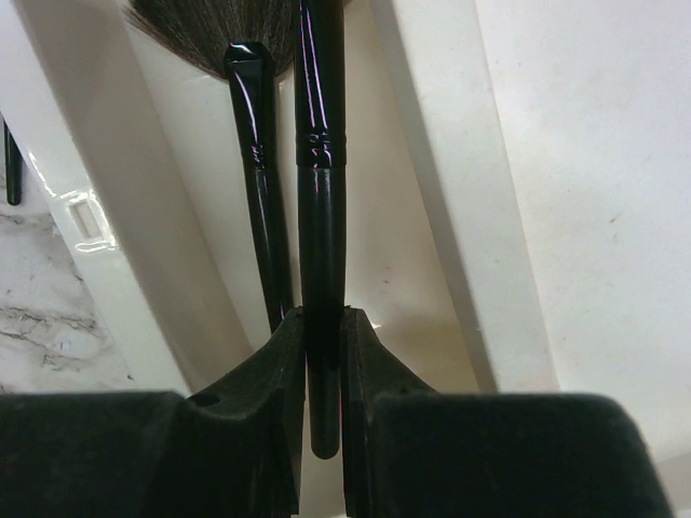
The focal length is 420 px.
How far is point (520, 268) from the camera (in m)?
0.098
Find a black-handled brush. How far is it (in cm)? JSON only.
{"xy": [321, 216], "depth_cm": 12.1}
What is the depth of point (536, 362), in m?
0.105
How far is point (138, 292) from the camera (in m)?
0.114
